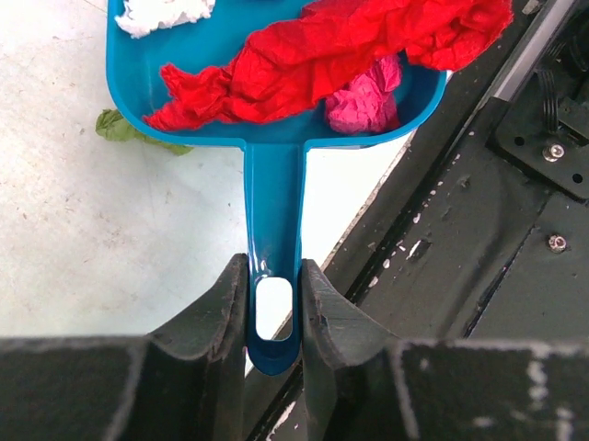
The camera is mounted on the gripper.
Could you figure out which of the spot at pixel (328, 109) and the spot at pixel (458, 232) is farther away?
The spot at pixel (458, 232)
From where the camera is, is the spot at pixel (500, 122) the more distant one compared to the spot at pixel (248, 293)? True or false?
True
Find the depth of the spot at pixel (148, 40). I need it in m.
0.140 m
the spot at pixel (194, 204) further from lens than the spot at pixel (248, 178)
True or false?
True
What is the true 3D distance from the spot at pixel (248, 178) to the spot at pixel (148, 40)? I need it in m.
0.062 m
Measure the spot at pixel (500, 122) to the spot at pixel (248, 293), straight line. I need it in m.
0.213 m
